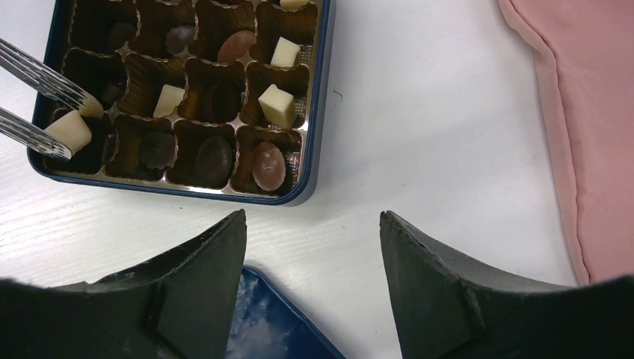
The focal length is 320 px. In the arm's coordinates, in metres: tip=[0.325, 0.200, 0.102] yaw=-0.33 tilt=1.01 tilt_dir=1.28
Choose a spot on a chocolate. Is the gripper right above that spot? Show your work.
Chocolate: at (267, 162)
Where the gripper would land: (320, 218)
Offset right in the picture ≈ -0.037 m
Offset up in the picture ≈ 0.039 m
Picture right, in the arm's axes = (cos(yaw), sin(yaw)) = (cos(-0.33), sin(-0.33)) = (0.946, -0.324)
Picture up, in the arm's axes = (-sin(yaw), cos(yaw)) = (0.324, 0.946)
Move = offset right × picture right + offset up × picture up = -0.037 × (0.946, -0.324) + 0.039 × (0.324, 0.946) = (-0.022, 0.049) m
Goal = tip + move = (0.325, 0.200) + (-0.022, 0.049) = (0.303, 0.249) m
Distance to move = √((-0.022)² + 0.049²) = 0.054 m
Lined up (within 0.02 m)? 0.054 ≥ 0.02, so no
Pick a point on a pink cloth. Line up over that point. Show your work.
Pink cloth: at (577, 31)
Where the gripper would land: (320, 218)
Offset right in the picture ≈ 0.185 m
Offset up in the picture ≈ 0.133 m
Picture right, in the arm's axes = (cos(yaw), sin(yaw)) = (cos(-0.33), sin(-0.33)) = (0.946, -0.324)
Picture up, in the arm's axes = (-sin(yaw), cos(yaw)) = (0.324, 0.946)
Move = offset right × picture right + offset up × picture up = 0.185 × (0.946, -0.324) + 0.133 × (0.324, 0.946) = (0.218, 0.066) m
Goal = tip + move = (0.325, 0.200) + (0.218, 0.066) = (0.543, 0.266) m
Distance to move = √(0.218² + 0.066²) = 0.228 m
Lined up already (within 0.02 m)? 0.228 ≥ 0.02, so no
